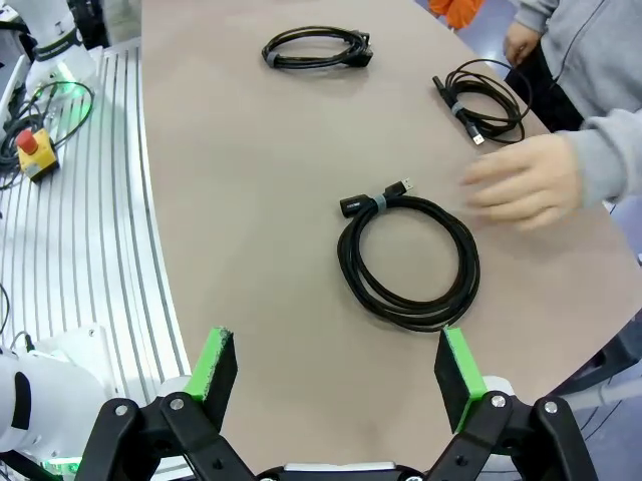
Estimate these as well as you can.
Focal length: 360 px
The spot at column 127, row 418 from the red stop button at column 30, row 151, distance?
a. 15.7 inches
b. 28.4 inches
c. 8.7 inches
b.
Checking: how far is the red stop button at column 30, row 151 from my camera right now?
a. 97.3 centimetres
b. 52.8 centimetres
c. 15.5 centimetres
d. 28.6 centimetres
b.
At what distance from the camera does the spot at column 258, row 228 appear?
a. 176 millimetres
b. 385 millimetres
b.
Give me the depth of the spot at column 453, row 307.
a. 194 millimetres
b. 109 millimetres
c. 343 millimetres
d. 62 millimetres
c.
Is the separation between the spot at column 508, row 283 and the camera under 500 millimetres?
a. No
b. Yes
b.
